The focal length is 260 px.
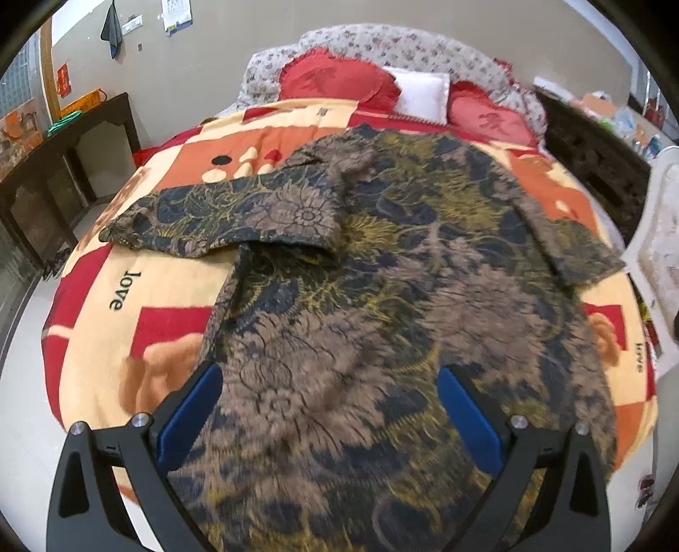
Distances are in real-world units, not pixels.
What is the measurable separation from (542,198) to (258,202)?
473mm

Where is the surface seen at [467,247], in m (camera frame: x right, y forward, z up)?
(0.156, 0.260, 0.047)

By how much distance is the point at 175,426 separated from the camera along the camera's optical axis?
65mm

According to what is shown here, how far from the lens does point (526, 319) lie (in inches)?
8.04

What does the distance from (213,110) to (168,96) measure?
0.35 m

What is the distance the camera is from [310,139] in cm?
35.9

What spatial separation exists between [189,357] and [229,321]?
1.87 inches

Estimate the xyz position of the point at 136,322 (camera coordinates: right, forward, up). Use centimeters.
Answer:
(-18.6, 20.1, -3.1)

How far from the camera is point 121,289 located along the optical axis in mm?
217

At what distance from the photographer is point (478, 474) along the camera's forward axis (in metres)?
0.12

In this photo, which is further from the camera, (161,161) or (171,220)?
(161,161)

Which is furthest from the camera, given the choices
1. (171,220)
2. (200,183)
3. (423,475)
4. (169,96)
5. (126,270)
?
(169,96)

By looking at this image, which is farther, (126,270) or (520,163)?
(520,163)

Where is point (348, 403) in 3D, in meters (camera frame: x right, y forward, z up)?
(0.014, 0.170, -0.079)

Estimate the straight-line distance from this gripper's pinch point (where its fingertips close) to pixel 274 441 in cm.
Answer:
7.4

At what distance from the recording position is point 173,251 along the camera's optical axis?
250 millimetres

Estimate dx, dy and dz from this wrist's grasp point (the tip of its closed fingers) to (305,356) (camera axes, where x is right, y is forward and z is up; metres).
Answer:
(-0.017, 0.062, -0.016)

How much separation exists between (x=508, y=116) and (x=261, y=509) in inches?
47.25

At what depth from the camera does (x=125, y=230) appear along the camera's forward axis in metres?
0.24

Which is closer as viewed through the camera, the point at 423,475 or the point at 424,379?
the point at 423,475

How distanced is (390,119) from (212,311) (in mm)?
490

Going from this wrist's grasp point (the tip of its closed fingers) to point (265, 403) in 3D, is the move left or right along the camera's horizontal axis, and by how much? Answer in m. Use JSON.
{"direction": "left", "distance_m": 0.044}

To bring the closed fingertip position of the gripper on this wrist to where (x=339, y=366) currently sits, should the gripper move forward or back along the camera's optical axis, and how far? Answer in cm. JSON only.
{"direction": "forward", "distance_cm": 5.6}

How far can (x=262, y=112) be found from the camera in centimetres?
46.8

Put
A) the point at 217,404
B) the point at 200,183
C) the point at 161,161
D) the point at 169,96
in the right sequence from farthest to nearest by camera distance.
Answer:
the point at 169,96, the point at 161,161, the point at 200,183, the point at 217,404

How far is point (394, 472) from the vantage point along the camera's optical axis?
13.4cm

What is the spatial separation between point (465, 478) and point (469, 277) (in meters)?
0.19
